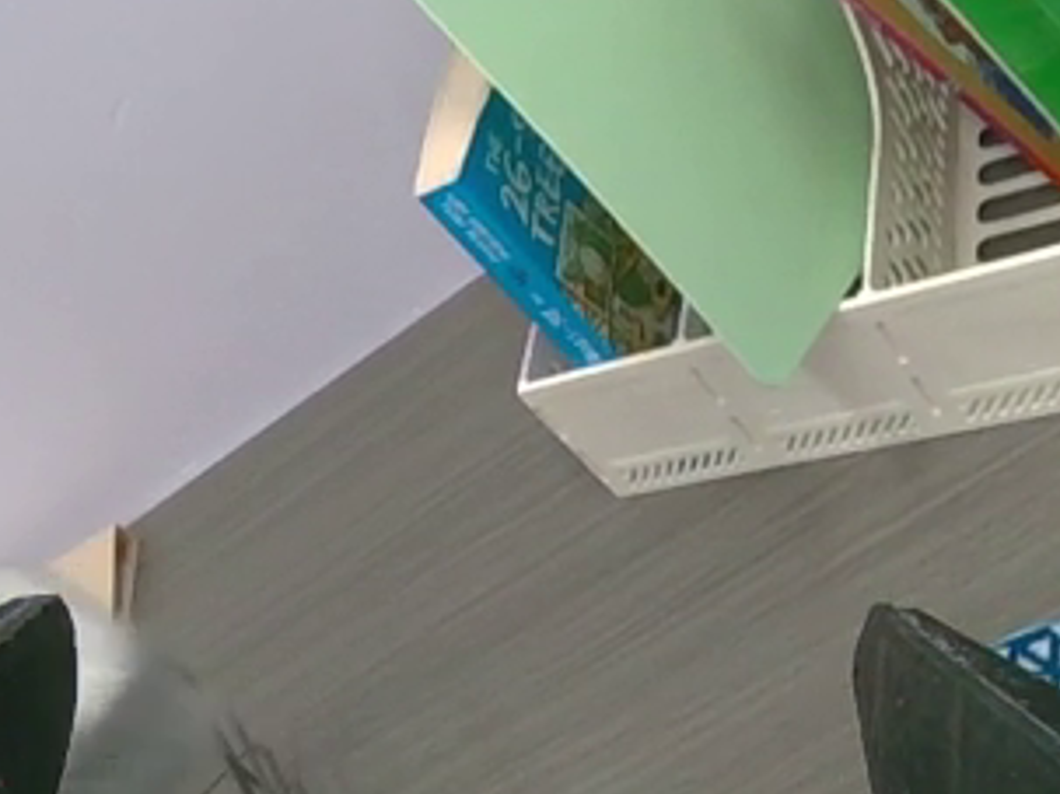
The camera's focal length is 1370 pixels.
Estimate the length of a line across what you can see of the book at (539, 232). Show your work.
Actual span ≈ 13.4 cm
Edges: (430, 116), (648, 349)
Apparent span = √((648 − 430)² + (349 − 116)²) = 319 px
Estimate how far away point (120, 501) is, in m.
0.911
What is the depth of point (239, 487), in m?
0.856
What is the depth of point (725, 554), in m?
0.597
